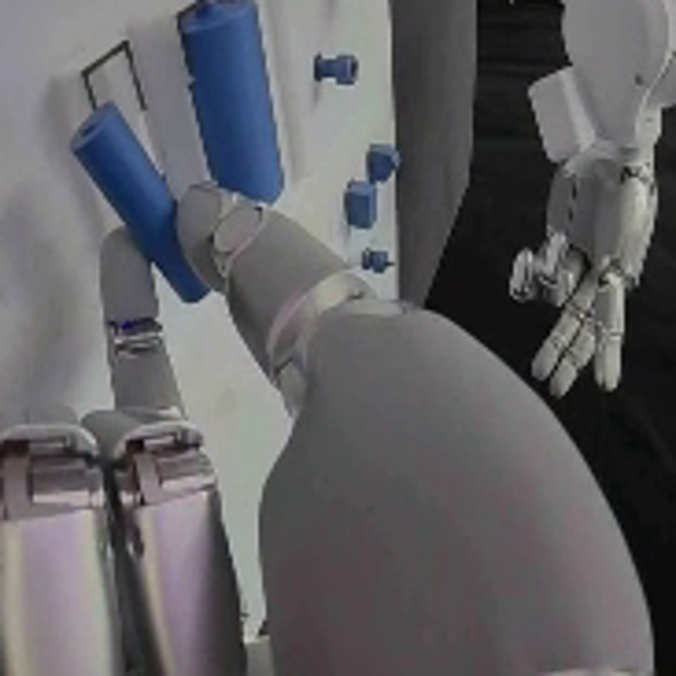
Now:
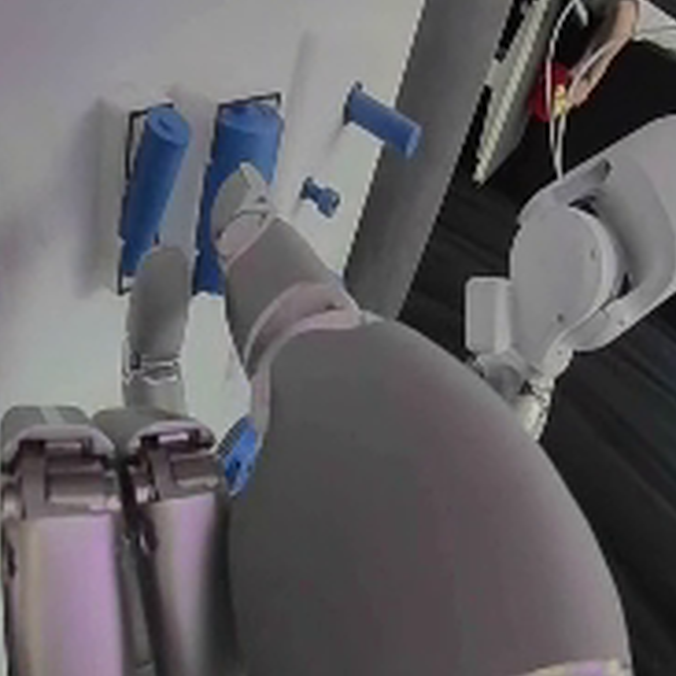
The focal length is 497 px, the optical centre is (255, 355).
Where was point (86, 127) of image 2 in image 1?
[46, 113]
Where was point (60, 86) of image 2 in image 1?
[2, 84]
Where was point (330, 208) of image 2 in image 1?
[350, 75]
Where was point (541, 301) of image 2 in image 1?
[612, 71]
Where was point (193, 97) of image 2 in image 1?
[149, 25]
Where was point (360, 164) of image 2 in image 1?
[369, 17]
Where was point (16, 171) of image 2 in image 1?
out of view
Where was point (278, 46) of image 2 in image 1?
out of view
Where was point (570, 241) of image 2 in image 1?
out of view
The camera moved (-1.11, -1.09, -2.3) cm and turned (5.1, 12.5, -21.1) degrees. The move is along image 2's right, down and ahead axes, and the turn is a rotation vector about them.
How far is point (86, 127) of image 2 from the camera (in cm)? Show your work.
In image 1: (46, 113)
Lens distortion: too large to triangulate
Estimated depth ≈ 14.2 cm
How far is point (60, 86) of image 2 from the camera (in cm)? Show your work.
In image 1: (2, 84)
Lens distortion: too large to triangulate
Estimated depth ≈ 12.8 cm
